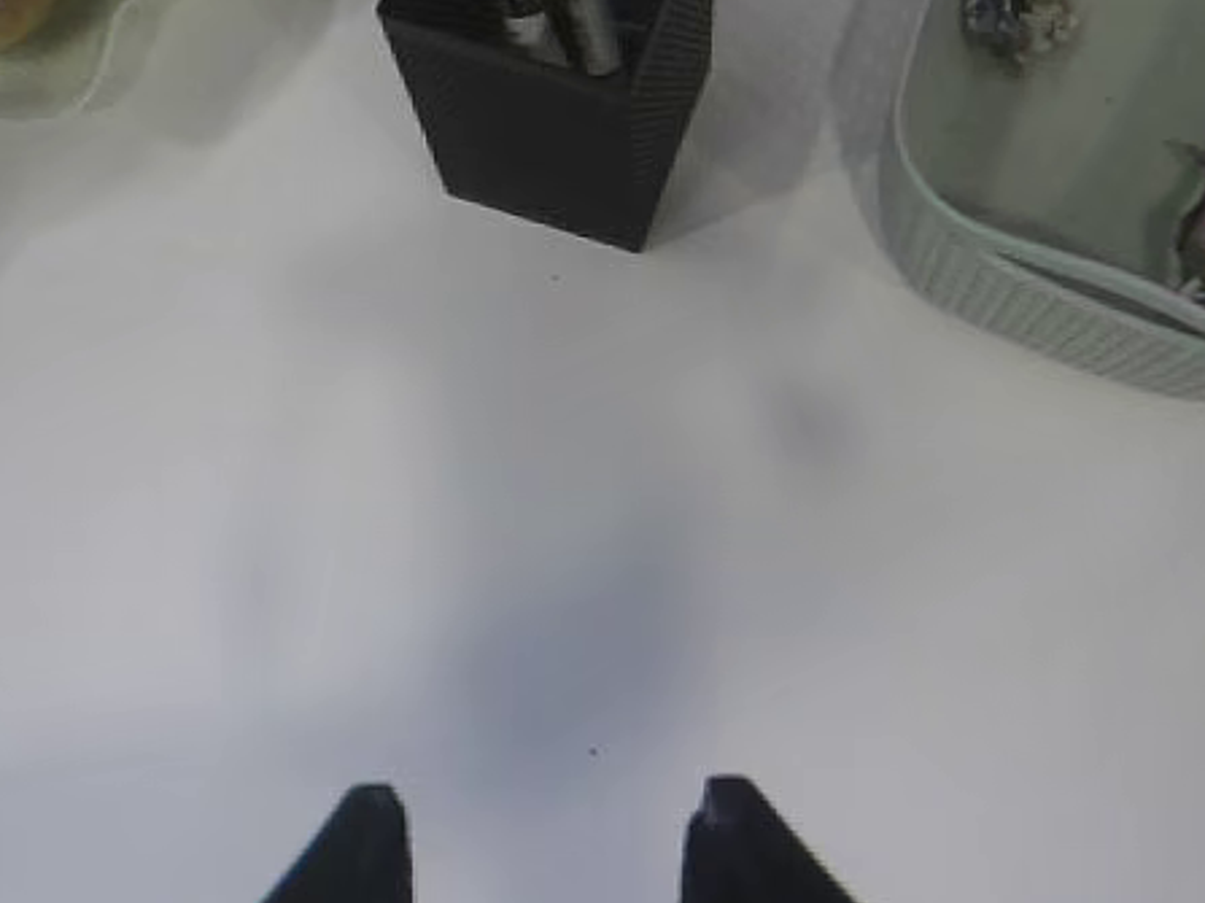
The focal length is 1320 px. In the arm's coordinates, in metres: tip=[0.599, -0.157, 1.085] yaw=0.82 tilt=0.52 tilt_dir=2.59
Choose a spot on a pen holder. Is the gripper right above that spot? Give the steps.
Pen holder: pixel (553, 146)
Spot straight below the gripper: (625, 696)
Offset right in the picture ~ -0.017 m
Offset up in the picture ~ 0.160 m
Picture right, in the arm's axes = (cos(yaw), sin(yaw)) = (cos(0.82), sin(0.82)) = (0.682, 0.731)
Picture up, in the arm's axes = (-sin(yaw), cos(yaw)) = (-0.731, 0.682)
Move = offset right * picture right + offset up * picture up = -0.017 * (0.682, 0.731) + 0.160 * (-0.731, 0.682) = (-0.129, 0.097) m
Goal = tip + move = (0.599, -0.157) + (-0.129, 0.097) = (0.470, -0.060) m
Length of the move = sqrt((-0.129)**2 + 0.097**2) = 0.161 m
Lined up (within 0.02 m)? 0.161 >= 0.02, so no
